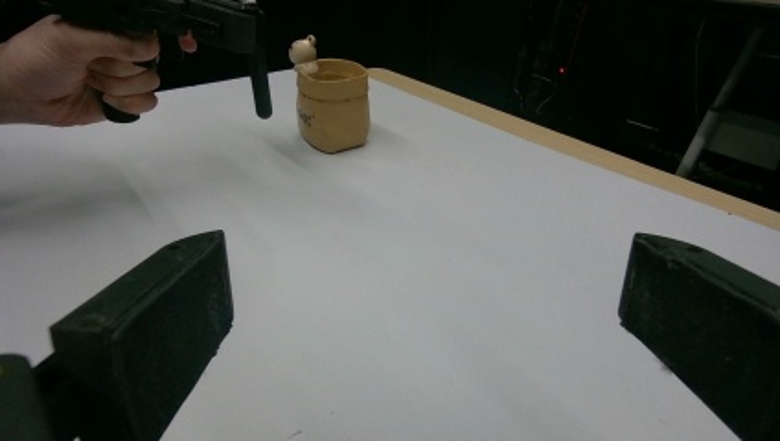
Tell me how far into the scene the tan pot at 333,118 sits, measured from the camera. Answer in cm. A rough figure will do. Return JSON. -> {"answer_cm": 40}
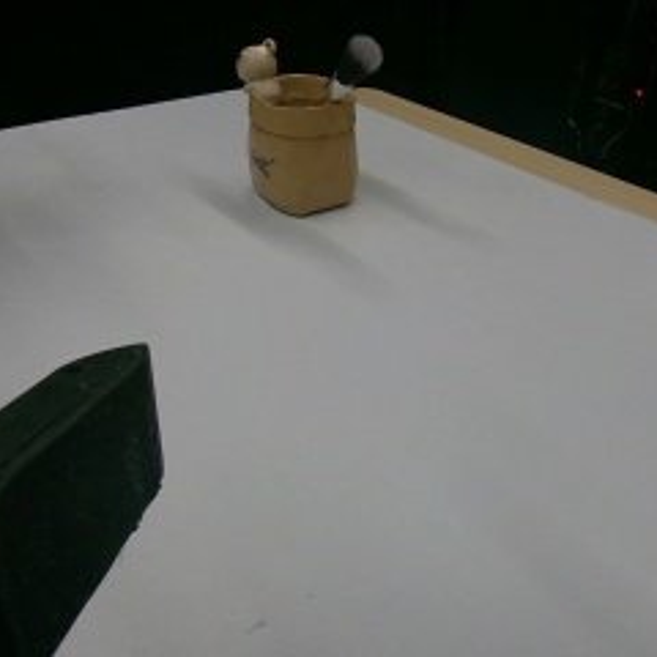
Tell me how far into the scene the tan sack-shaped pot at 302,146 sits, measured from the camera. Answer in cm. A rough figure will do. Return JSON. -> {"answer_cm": 39}
